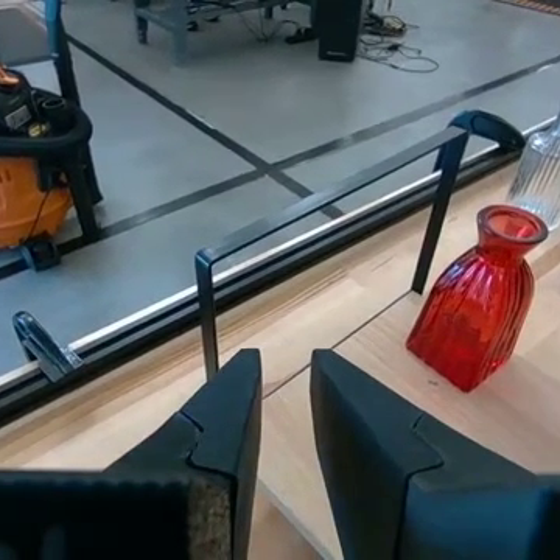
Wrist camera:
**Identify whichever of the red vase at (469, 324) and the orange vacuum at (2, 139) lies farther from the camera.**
The orange vacuum

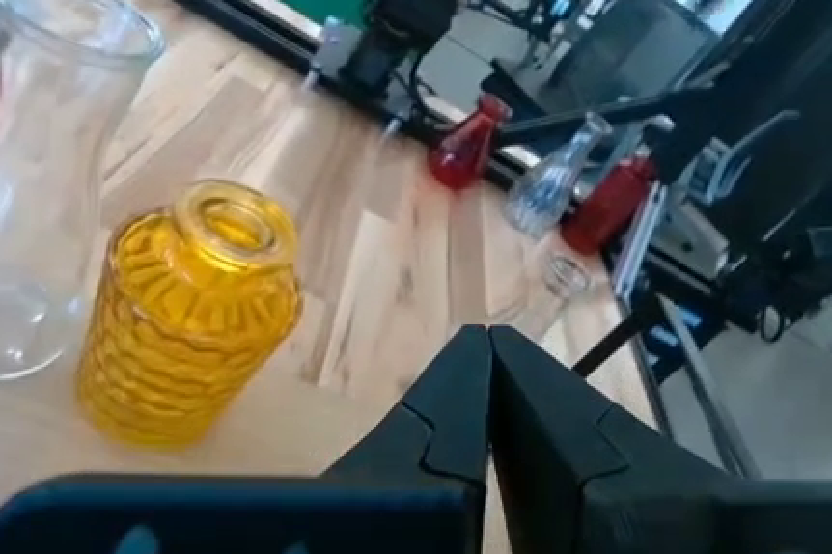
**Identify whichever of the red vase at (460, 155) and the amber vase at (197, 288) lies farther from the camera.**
The red vase

